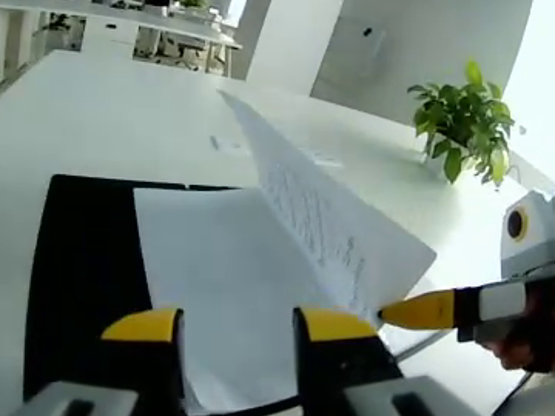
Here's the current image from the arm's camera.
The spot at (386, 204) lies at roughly 0.624 m from the camera.
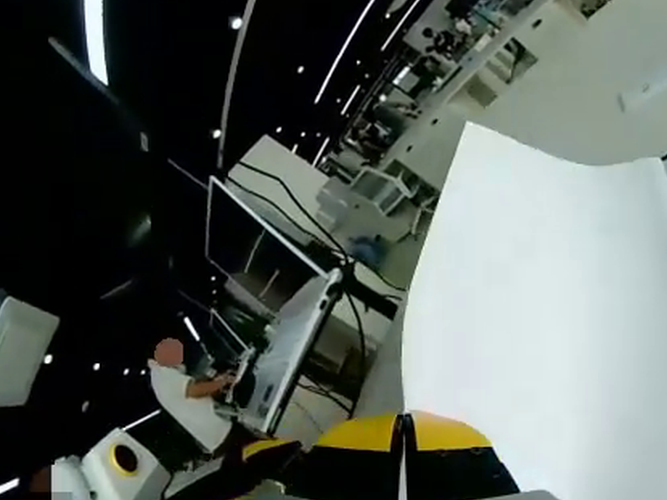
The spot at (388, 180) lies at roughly 3.126 m from the camera.
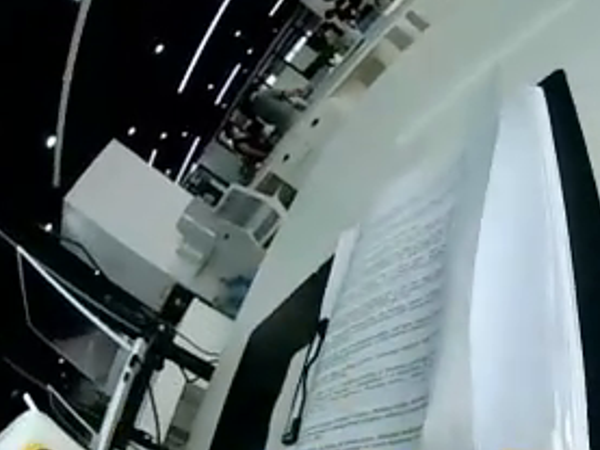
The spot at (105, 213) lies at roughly 4.438 m from the camera.
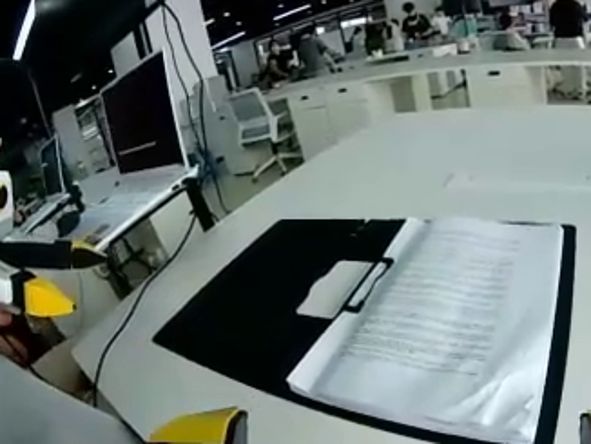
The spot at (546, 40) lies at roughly 3.426 m from the camera.
